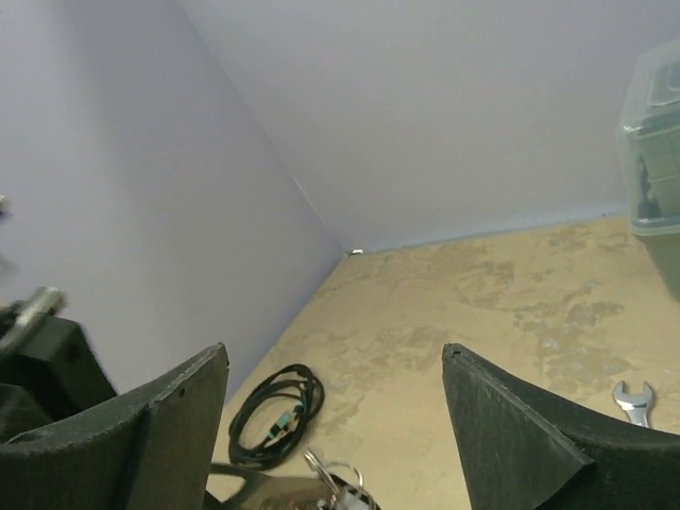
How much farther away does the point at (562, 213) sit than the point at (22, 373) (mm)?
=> 558
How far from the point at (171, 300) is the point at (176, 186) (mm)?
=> 205
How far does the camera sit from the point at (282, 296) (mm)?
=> 964
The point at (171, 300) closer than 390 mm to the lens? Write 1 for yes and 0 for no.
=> 0
